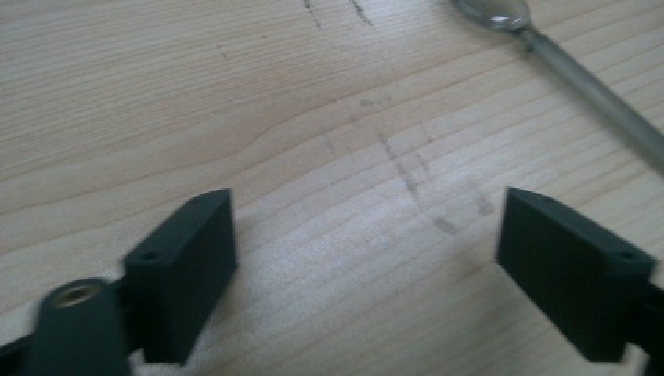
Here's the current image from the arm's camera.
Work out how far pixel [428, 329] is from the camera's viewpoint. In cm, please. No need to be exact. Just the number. 10
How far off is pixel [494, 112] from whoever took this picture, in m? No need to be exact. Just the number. 0.14
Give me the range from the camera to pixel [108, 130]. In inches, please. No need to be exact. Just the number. 5
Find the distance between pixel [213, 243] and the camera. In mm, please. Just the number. 79
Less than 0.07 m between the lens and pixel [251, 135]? no
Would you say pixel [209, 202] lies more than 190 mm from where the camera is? no
